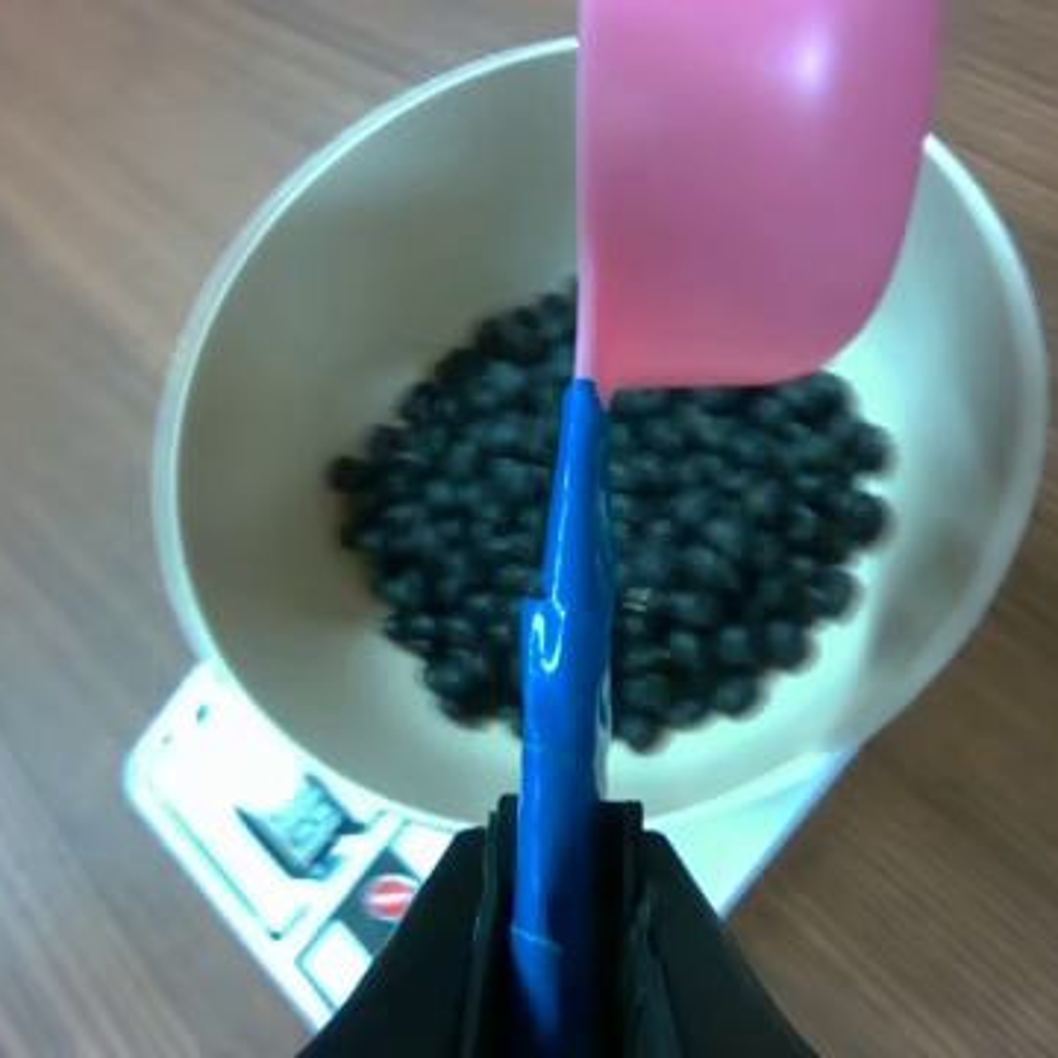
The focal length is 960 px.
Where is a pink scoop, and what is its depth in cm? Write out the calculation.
Pixel: (756, 98)
Opposite edges: (582, 198), (908, 201)
Apparent size = sqrt((908 - 582)**2 + (201 - 198)**2) = 326 px
True size ~ 3.7 cm
Depth = focal length * true size / apparent size = 960 * 3.7 / 326 = 10.9 cm
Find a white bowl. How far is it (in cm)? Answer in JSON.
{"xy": [409, 236], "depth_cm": 23.4}
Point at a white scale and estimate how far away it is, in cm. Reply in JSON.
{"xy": [304, 856], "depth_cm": 25.0}
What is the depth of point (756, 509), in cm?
21.6
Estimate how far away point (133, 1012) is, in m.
0.267
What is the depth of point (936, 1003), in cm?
21.8
